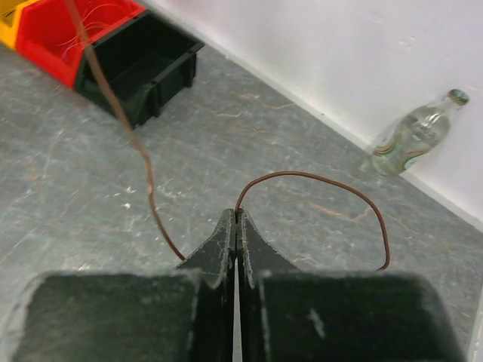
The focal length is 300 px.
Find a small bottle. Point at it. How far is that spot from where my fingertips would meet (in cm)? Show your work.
Where the fingertips would meet: at (235, 217), depth ≈ 14.9 cm
Small bottle: at (423, 128), depth ≈ 43.9 cm
Forward = object depth - fingertip depth = 43.9 - 14.9 = 29.0 cm
Right of the fingertips ≈ 27.8 cm
Down from the fingertips ≈ -9.8 cm
Straight-line distance = sqrt(forward^2 + right^2 + down^2) = sqrt(29.0^2 + 27.8^2 + (-9.8)^2) = 41.4 cm
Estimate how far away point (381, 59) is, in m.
0.458
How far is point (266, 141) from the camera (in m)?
0.514
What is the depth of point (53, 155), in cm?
42.7
